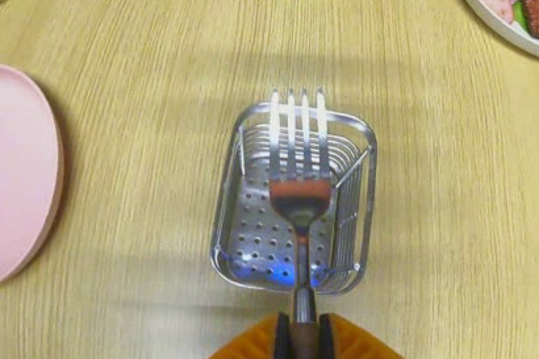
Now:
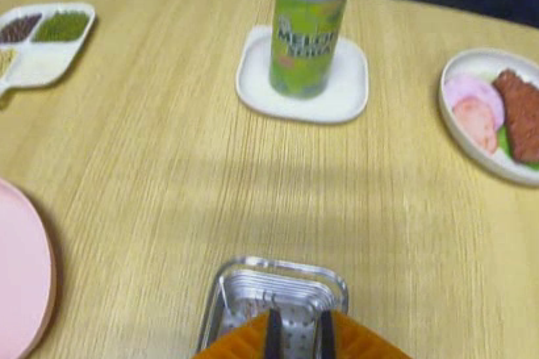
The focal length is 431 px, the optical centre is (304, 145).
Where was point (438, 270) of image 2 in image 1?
[459, 137]
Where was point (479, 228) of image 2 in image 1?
[498, 98]
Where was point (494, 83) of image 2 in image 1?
out of view
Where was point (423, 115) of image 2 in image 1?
out of view
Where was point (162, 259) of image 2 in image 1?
[174, 128]
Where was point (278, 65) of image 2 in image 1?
out of view
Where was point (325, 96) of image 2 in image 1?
out of view
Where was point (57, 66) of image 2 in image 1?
out of view
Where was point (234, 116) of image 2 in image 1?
out of view
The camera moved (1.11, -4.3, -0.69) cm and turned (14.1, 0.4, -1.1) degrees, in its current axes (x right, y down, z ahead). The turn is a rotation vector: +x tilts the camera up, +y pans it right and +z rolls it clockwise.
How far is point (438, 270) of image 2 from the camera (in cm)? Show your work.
Same point in image 1: (459, 137)
Lens distortion: too large to triangulate
Estimated depth ≈ 33.4 cm
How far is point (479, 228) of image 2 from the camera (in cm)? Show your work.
Same point in image 1: (498, 98)
Lens distortion: too large to triangulate
Estimated depth ≈ 36.3 cm
